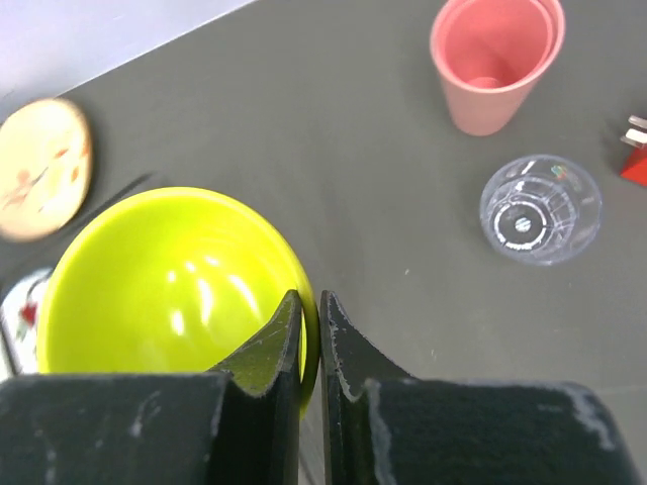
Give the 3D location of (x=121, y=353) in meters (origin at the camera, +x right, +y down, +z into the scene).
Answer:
(-0.089, 0.047, 0.173)

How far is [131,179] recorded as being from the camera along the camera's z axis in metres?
0.525

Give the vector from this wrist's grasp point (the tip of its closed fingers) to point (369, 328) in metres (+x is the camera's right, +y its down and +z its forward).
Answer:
(0.052, 0.067, 0.265)

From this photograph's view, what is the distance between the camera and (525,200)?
38.1 cm

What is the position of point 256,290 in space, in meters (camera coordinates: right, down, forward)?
(-0.031, 0.020, 0.182)

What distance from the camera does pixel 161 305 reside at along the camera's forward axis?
0.183 m

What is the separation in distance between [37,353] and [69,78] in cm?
55.2

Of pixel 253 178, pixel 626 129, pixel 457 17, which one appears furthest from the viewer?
pixel 253 178

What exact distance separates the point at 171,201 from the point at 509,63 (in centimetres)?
33.4

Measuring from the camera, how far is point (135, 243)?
166mm

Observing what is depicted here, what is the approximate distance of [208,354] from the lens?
184 mm

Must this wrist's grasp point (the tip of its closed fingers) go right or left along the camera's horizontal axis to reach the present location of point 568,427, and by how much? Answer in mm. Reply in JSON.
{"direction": "right", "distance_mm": 23}

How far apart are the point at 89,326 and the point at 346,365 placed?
0.435 ft

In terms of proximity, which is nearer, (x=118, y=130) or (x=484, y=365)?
(x=484, y=365)

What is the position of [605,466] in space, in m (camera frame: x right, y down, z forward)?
(0.022, 0.017, 0.030)

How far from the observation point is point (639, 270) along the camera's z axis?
349 mm

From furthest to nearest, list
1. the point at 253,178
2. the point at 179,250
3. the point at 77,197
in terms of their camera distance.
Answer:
1. the point at 77,197
2. the point at 253,178
3. the point at 179,250

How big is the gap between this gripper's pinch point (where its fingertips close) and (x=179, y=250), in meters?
0.070

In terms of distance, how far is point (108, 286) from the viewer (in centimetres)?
16.7

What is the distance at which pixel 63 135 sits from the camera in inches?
21.82

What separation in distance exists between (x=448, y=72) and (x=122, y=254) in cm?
25.2

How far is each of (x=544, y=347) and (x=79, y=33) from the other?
635mm

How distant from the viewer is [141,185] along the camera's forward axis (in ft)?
1.707

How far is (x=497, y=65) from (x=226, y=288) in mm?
332

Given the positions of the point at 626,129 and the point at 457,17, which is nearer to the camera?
the point at 457,17

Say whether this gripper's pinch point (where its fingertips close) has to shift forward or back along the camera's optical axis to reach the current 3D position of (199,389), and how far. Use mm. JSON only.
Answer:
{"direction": "back", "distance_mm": 116}

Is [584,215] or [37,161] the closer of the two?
[584,215]
